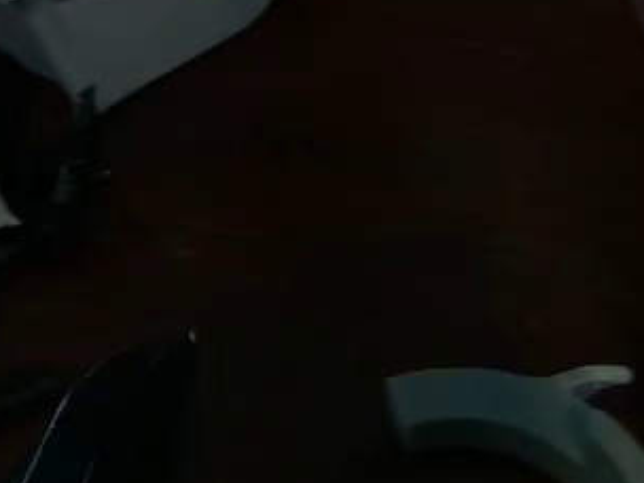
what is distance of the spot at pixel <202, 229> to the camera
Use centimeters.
18.4 centimetres.

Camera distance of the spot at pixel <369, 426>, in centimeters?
15.0 centimetres.

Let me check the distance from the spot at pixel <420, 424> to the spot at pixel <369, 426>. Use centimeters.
1.0 centimetres.

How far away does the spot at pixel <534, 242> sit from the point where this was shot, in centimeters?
17.3 centimetres.

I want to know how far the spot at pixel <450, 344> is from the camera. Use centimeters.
15.9 centimetres.

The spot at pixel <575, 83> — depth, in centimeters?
20.3 centimetres.

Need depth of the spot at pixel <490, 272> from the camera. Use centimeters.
16.9 centimetres.

